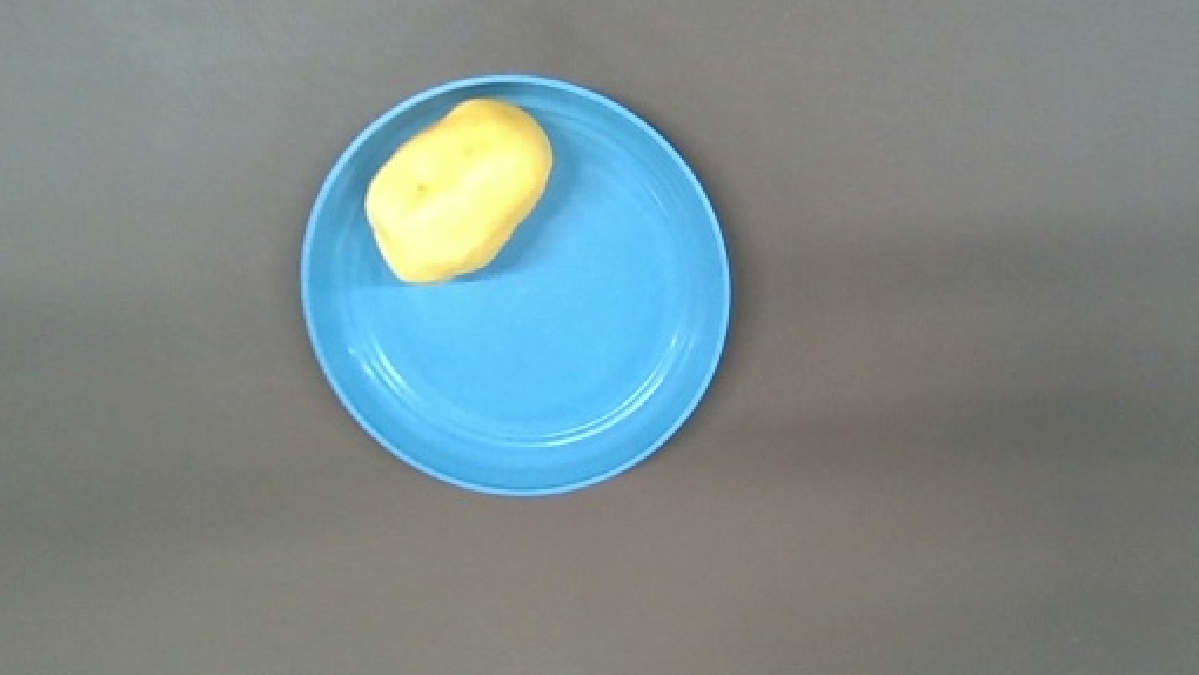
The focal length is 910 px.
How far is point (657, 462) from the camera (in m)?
0.468
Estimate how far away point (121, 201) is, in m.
0.434
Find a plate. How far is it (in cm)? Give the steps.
Position in the image: (527, 377)
Edge pixels: (302, 285), (729, 285)
Size in pixels = 729 - 302 = 427 px
Physical size ~ 20.0 cm
Depth = focal length * physical size / size in pixels = 910 * 20.0 / 427 = 42.6 cm
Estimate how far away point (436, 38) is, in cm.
41.4
